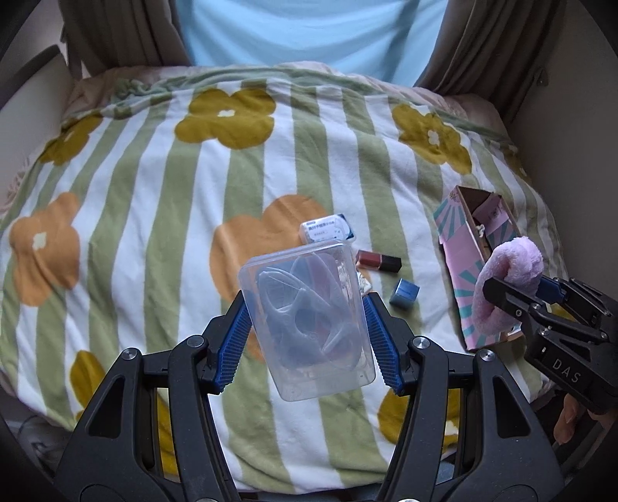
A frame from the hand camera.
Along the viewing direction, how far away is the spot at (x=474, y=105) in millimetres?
723
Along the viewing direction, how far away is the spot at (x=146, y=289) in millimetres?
310
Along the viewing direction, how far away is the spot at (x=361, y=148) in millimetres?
496
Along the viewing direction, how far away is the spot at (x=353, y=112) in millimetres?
587
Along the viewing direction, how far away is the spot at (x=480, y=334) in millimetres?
308
